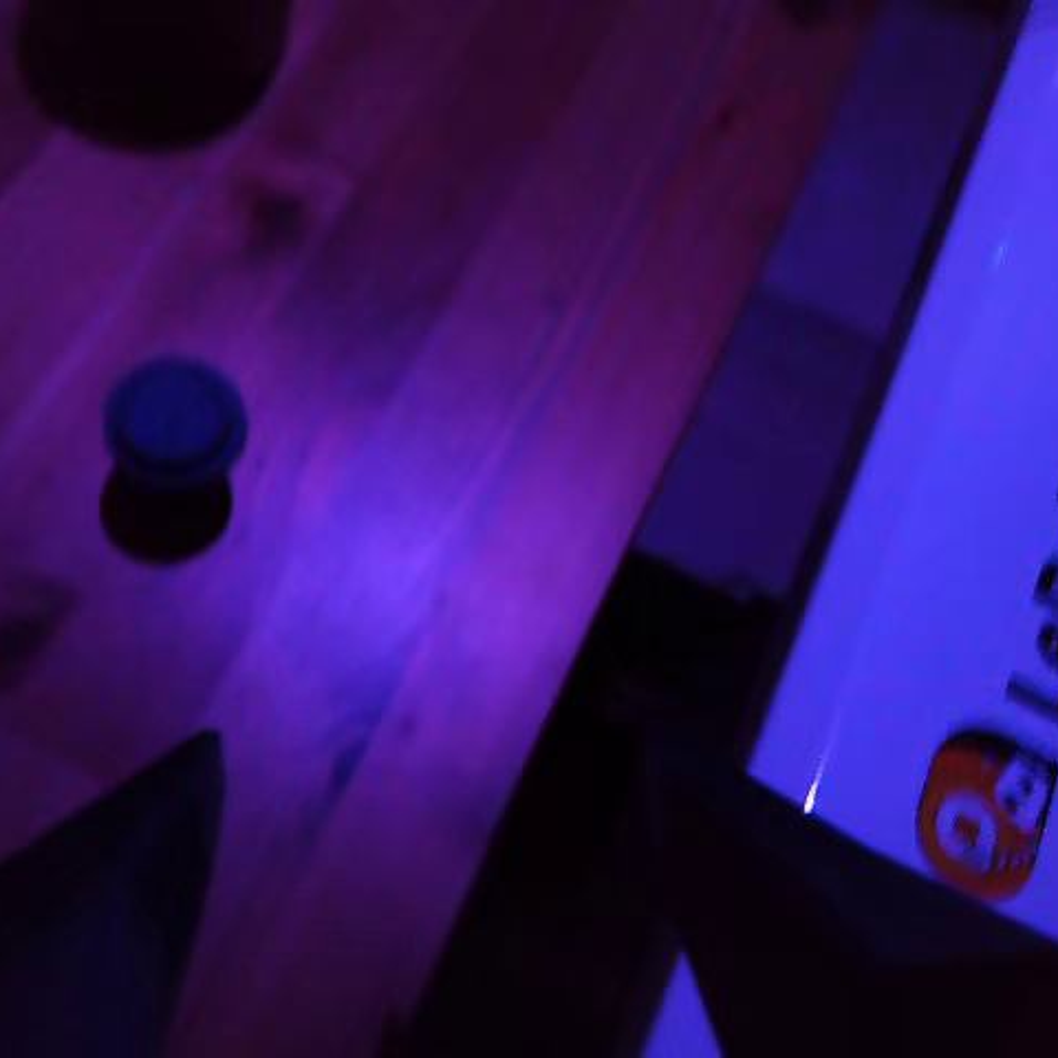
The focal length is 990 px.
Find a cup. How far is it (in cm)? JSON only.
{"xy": [150, 67], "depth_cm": 32.9}
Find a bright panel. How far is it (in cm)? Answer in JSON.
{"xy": [955, 554], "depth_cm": 30.8}
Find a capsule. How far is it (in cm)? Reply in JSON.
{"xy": [177, 422], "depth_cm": 25.4}
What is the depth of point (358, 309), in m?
0.319
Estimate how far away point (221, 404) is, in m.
0.259
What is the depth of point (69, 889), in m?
0.087
